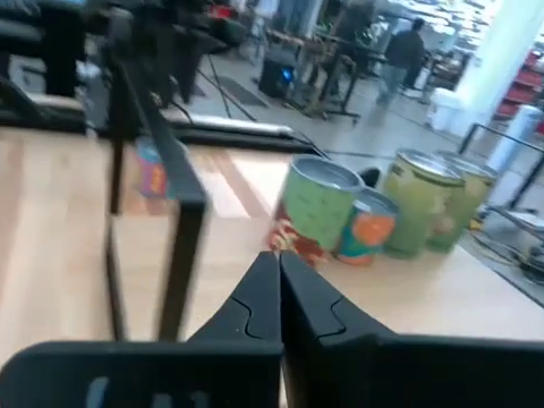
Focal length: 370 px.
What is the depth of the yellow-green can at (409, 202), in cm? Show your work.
Physical size ≈ 6.3 cm
Endpoints: (383, 185), (437, 220)
Size in pixels = √((437 − 383)² + (220 − 185)²) = 64 px
Depth = focal length × physical size / size in pixels = 370 × 6.3 / 64 = 36.4 cm
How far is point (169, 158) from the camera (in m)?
0.14
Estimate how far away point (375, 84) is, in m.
5.03
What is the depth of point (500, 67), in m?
4.67
